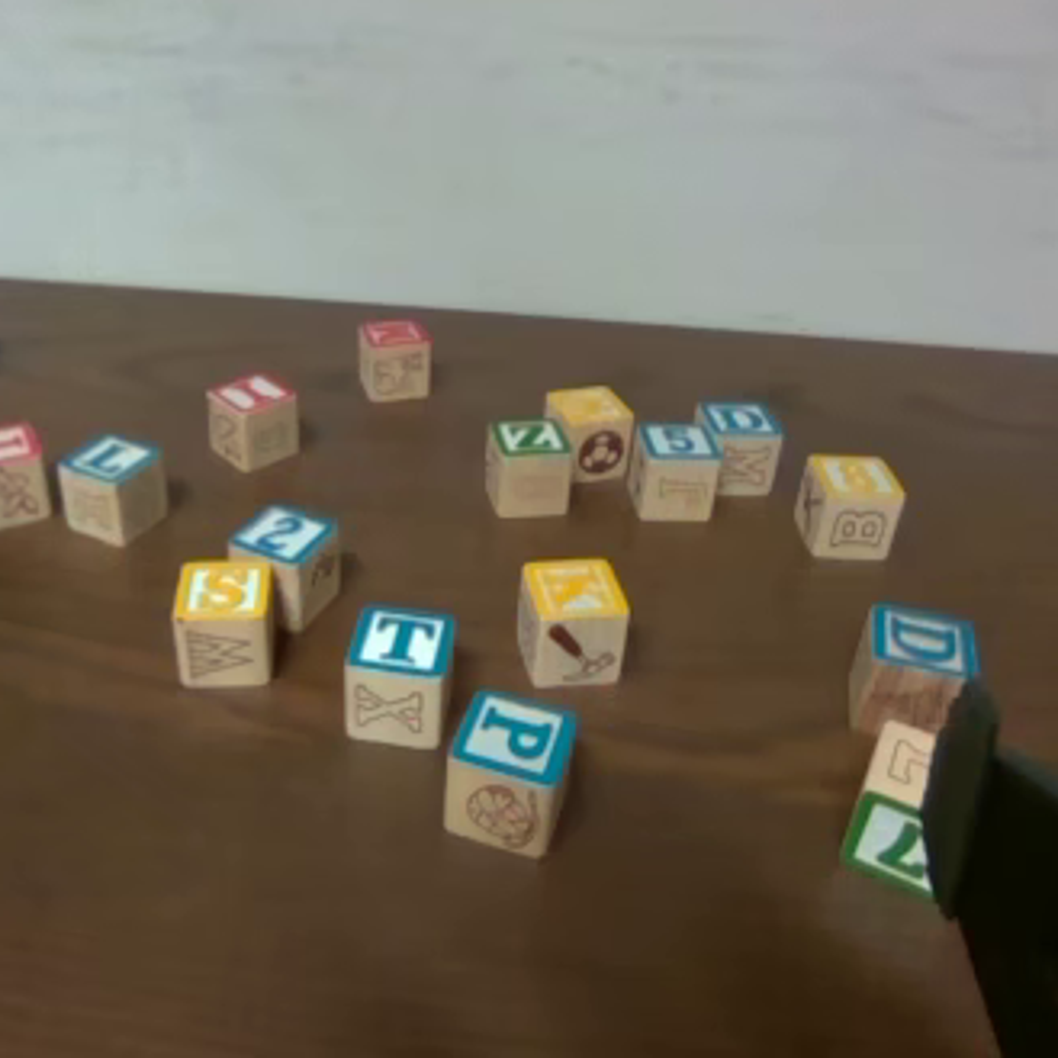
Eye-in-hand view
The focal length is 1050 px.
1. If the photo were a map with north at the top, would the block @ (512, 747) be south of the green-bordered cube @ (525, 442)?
yes
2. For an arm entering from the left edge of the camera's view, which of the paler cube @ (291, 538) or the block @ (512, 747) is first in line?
the paler cube
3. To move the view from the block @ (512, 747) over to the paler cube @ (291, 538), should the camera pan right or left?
left
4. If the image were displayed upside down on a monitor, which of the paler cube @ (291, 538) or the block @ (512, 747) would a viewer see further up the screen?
the block
